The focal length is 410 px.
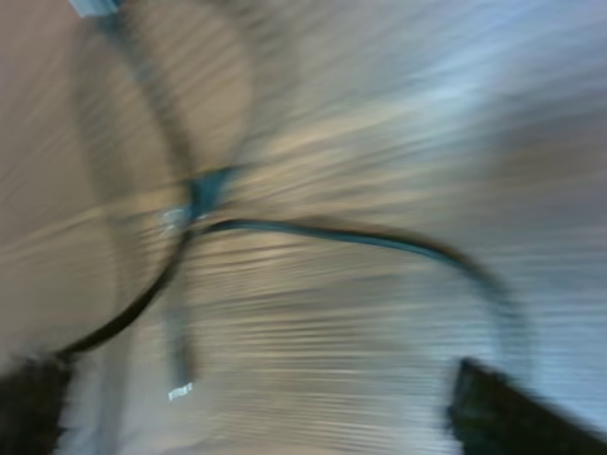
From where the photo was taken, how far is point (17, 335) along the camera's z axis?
335mm

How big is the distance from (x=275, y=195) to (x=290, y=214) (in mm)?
11

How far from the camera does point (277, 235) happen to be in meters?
0.197

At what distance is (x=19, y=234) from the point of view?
294mm

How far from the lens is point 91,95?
0.227 metres

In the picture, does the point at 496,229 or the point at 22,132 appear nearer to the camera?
the point at 496,229

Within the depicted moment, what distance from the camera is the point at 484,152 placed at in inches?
5.99

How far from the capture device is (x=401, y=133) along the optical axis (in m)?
0.162

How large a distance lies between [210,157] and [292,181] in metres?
0.047

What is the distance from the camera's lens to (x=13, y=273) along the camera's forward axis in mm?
313

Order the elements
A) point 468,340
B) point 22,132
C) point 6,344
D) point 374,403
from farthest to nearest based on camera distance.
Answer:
1. point 6,344
2. point 22,132
3. point 374,403
4. point 468,340

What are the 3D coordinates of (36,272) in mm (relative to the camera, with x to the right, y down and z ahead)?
(-207, 35, 297)

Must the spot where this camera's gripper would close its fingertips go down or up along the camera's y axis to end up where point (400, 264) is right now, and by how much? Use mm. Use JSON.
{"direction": "up", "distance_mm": 19}

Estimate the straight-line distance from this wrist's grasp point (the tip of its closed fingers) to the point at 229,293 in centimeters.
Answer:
12.8

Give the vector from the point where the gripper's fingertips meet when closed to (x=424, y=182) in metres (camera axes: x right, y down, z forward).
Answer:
(0.055, -0.052, 0.069)

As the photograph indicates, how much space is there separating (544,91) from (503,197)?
0.037 metres

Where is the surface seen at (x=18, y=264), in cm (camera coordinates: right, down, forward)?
(-22.7, 3.0, 30.5)

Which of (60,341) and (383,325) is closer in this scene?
(383,325)

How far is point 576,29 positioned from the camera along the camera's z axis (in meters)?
0.134

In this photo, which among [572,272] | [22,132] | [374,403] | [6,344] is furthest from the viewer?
[6,344]

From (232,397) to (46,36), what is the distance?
0.798ft

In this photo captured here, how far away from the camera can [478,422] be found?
0.259 ft

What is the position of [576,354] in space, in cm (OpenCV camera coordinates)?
(9.8, 4.6, 15.7)

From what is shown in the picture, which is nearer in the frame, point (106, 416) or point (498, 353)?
point (498, 353)

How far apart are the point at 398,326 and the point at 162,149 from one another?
0.148 metres

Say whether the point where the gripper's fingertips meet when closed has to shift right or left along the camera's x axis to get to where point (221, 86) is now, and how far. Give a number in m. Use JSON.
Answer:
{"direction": "left", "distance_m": 0.030}

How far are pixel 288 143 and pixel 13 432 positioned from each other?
0.479ft
